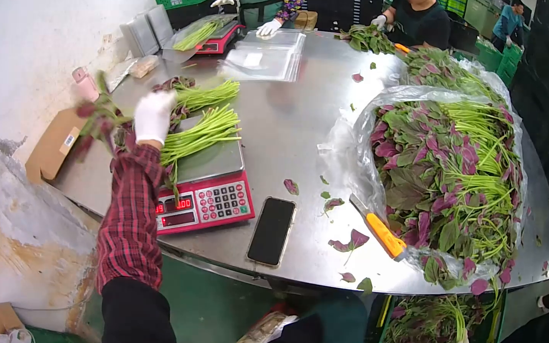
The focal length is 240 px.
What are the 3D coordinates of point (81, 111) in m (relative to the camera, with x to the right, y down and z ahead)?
(-0.436, -0.135, 0.388)

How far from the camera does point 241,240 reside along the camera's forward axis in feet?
1.754

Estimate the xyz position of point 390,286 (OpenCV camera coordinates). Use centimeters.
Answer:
(27.0, 26.5, 44.9)

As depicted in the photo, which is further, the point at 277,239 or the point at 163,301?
the point at 277,239

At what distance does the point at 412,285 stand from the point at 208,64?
126.9cm

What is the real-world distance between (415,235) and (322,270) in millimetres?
236

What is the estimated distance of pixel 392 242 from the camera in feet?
1.596

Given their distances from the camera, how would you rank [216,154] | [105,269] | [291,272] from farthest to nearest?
[216,154] → [291,272] → [105,269]

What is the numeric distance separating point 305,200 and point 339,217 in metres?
0.096

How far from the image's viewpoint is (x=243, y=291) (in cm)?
108.3

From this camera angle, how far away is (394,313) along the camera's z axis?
2.235 feet

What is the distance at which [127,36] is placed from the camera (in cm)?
104.3

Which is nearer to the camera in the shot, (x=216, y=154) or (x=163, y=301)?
(x=163, y=301)

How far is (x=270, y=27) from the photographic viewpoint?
46.95 inches

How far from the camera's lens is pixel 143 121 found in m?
0.384

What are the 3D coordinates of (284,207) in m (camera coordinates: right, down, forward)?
(0.026, 0.090, 0.577)

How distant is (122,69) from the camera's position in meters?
1.135

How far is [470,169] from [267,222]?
539 millimetres

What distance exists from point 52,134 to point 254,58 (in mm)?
1188

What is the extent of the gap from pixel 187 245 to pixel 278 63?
0.831 metres

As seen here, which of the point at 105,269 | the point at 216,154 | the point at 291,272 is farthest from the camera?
the point at 216,154

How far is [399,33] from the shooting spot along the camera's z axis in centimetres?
112.7
